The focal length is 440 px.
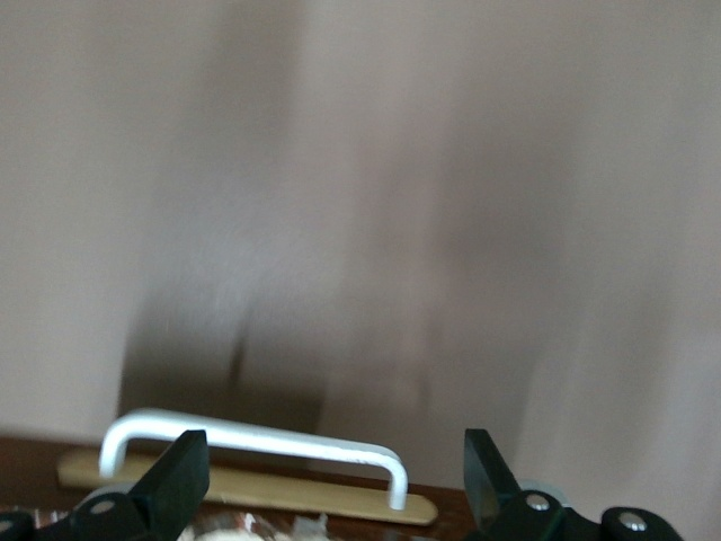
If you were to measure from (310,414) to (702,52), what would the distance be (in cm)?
47.3

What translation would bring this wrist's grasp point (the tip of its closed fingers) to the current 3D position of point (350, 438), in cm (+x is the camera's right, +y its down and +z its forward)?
(-0.1, 8.5, 22.8)

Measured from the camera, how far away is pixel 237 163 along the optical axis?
1.199ft

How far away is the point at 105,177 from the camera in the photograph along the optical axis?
35.9 cm

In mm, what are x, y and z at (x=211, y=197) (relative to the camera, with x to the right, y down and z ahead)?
(-128, -65, 366)

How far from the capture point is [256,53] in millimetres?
359

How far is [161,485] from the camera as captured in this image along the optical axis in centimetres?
11.7

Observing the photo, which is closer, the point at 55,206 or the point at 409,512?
the point at 409,512

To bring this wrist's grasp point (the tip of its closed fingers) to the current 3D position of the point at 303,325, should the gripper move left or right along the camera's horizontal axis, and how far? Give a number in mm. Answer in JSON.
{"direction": "left", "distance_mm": 42}

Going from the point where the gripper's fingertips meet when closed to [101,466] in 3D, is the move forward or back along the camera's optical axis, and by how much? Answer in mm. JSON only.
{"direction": "forward", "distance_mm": 105}

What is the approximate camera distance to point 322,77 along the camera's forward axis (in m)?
0.364

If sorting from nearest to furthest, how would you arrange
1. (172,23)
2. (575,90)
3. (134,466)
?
(134,466), (172,23), (575,90)

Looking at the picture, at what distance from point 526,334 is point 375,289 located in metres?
0.145

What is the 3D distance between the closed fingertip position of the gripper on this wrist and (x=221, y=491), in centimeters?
15.7

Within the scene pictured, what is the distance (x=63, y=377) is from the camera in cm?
37.0

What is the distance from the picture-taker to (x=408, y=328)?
388mm

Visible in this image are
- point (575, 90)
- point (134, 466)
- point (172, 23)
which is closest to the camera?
point (134, 466)

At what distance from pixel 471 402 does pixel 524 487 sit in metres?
0.097

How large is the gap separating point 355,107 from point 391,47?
0.059 m

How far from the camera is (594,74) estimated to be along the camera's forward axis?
1.247 feet

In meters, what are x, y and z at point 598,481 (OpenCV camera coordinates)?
(0.224, 0.197, 0.413)

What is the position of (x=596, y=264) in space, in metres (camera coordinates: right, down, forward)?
(0.212, -0.010, 0.395)

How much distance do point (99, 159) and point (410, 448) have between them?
0.366 m

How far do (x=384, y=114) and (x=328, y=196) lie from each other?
8.5 cm

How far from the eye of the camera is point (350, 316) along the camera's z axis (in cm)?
38.4

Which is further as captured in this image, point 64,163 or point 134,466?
point 64,163

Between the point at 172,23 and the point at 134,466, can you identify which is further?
the point at 172,23
